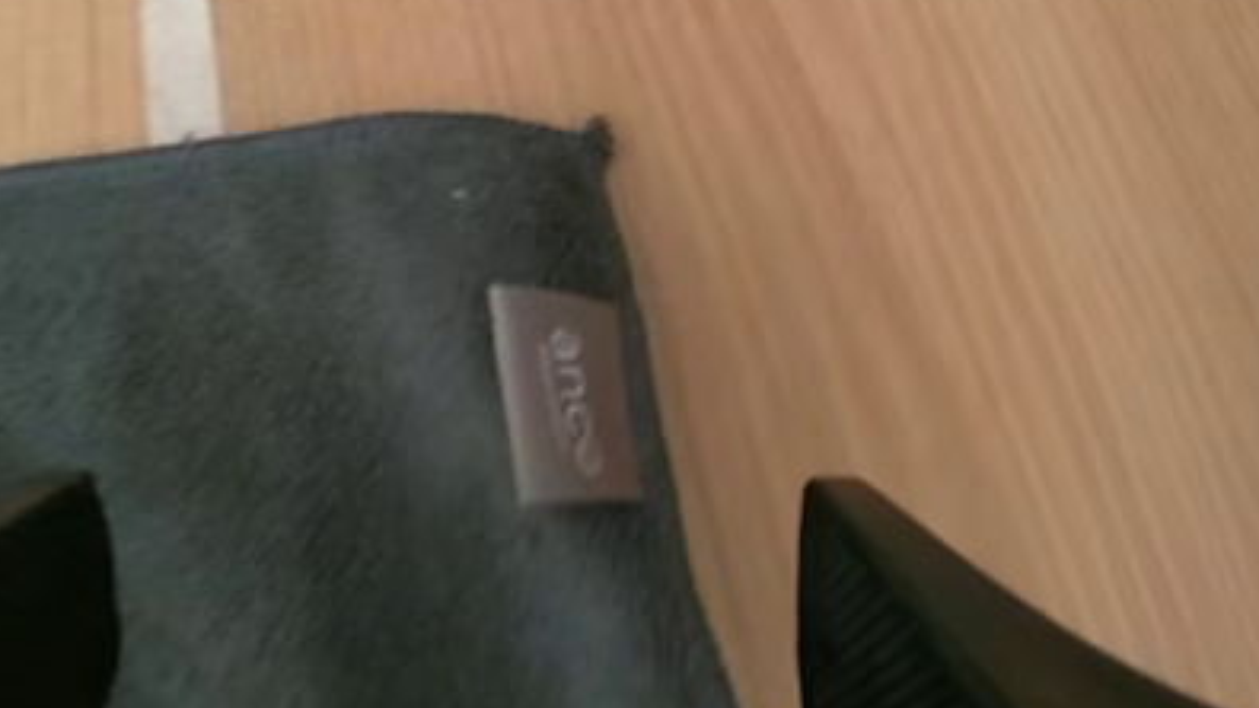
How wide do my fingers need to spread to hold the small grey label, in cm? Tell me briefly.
Edge to edge, the small grey label spans 1.8 cm.
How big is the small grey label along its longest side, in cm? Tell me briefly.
In real life, the small grey label is about 3.2 cm long.
